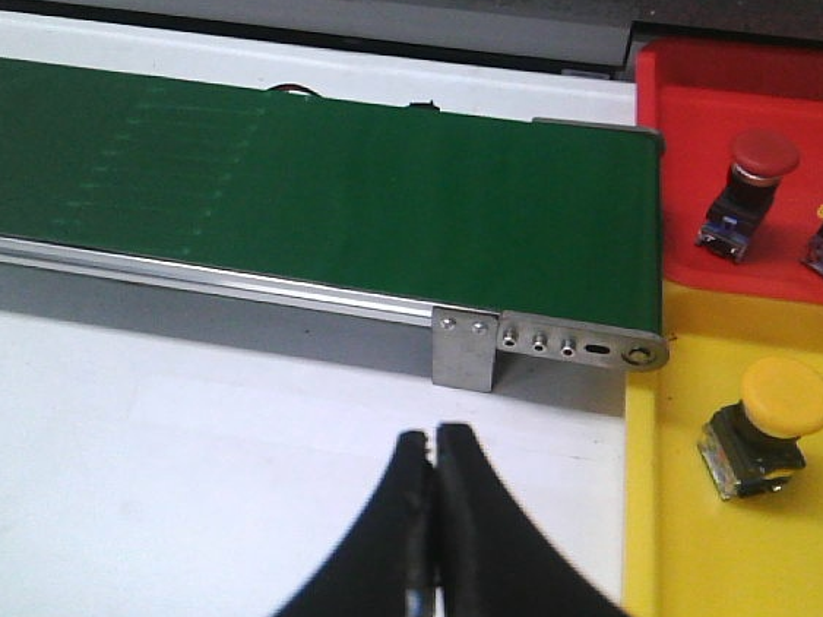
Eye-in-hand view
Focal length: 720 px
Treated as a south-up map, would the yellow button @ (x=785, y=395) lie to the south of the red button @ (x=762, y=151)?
no

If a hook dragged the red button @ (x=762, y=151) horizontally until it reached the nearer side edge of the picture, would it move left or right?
right

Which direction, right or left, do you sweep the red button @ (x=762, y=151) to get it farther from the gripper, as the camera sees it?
right

